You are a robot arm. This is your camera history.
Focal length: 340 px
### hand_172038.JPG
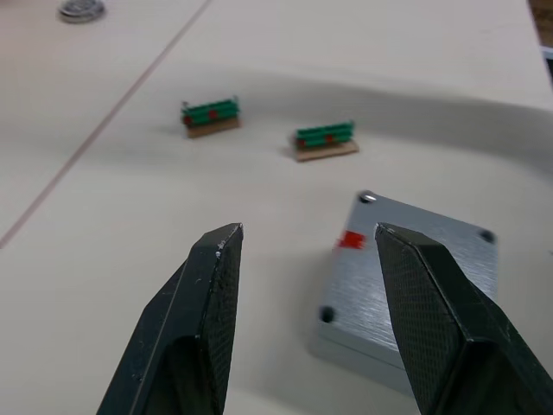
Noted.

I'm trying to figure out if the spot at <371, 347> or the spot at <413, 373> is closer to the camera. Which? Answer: The spot at <413, 373>.
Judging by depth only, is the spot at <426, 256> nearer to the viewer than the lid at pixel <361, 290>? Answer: Yes.
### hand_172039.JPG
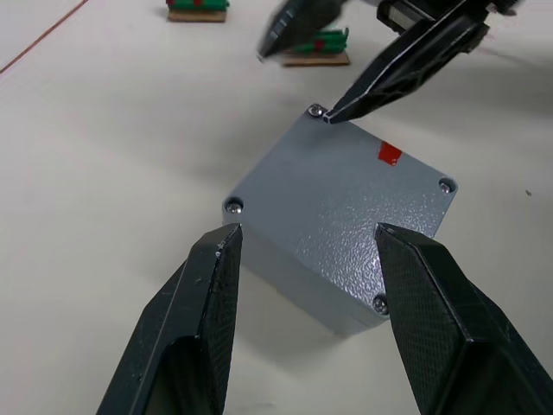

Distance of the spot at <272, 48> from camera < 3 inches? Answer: No.
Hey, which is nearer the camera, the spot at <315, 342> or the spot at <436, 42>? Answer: The spot at <436, 42>.
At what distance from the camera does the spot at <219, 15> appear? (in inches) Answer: About 10.5 inches.
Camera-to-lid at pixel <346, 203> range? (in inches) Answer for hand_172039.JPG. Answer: About 5.4 inches.
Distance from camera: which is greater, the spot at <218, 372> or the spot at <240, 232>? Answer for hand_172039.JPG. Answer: The spot at <240, 232>.
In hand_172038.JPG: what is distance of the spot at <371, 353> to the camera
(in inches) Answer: About 5.6 inches.
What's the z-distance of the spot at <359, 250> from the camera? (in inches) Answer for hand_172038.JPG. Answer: About 6.4 inches.
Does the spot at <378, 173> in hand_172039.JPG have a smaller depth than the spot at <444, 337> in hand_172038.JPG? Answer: No.
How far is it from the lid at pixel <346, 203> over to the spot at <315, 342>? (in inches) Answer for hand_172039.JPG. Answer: About 2.8 inches.
